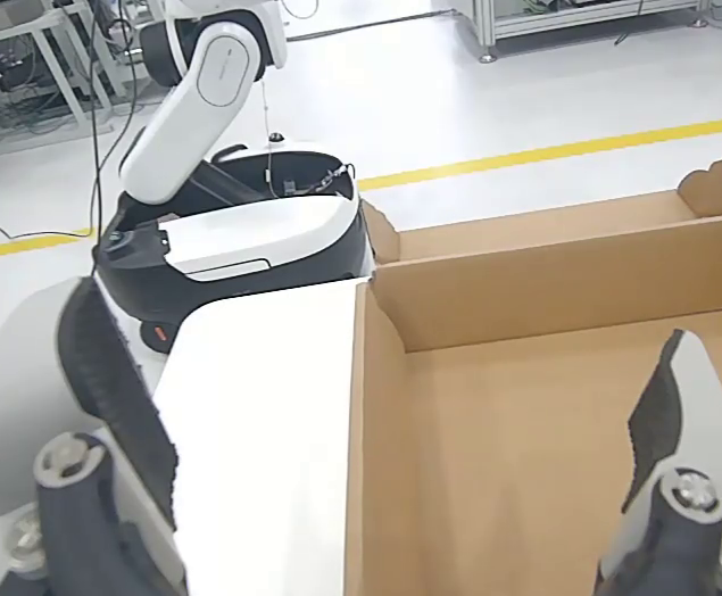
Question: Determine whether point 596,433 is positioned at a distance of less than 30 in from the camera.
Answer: yes

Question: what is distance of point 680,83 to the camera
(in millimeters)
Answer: Estimated at 2298 mm.

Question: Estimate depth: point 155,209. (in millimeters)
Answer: I'd say 1497 mm.

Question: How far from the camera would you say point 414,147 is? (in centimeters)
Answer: Depth: 229.7 cm.

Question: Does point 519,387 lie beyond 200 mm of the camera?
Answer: yes

